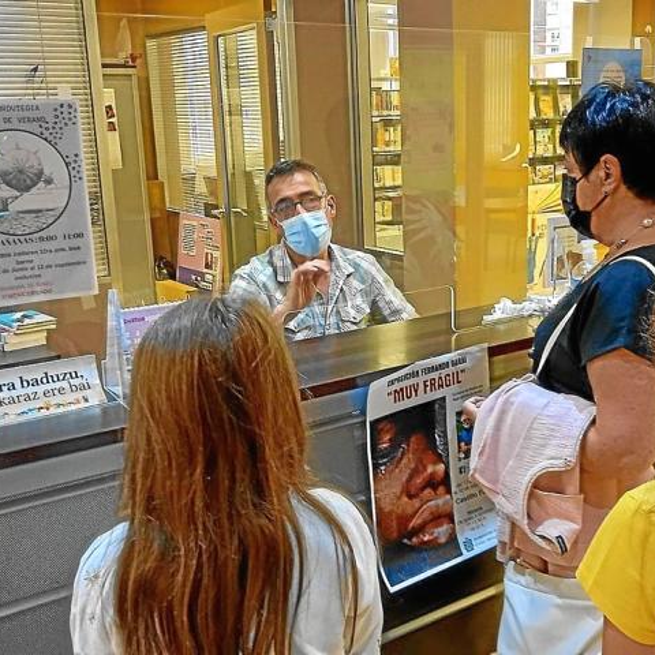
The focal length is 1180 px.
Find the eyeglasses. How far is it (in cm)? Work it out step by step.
Pixel: (294, 205)
Endpoints: (270, 213), (324, 198)
Span in pixels = sqrt((324 - 270)**2 + (213 - 198)**2) = 56 px
True span ~ 14.1 cm
Distance = focal length * true span / span in pixels = 1180 * 14.1 / 56 = 297.1 cm
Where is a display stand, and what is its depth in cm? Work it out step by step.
Pixel: (124, 340)
Endpoints: (111, 393), (134, 307)
Span in pixels = sqrt((134 - 111)**2 + (393 - 307)**2) = 89 px
True span ~ 17.1 cm
Distance = focal length * true span / span in pixels = 1180 * 17.1 / 89 = 226.7 cm
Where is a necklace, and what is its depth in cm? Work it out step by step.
Pixel: (621, 244)
Endpoints: (584, 279), (651, 217)
Span in pixels = sqrt((651 - 584)**2 + (279 - 217)**2) = 91 px
True span ~ 16.1 cm
Distance = focal length * true span / span in pixels = 1180 * 16.1 / 91 = 208.8 cm
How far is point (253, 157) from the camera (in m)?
3.376
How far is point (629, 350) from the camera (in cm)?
198.4
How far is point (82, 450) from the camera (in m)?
2.065
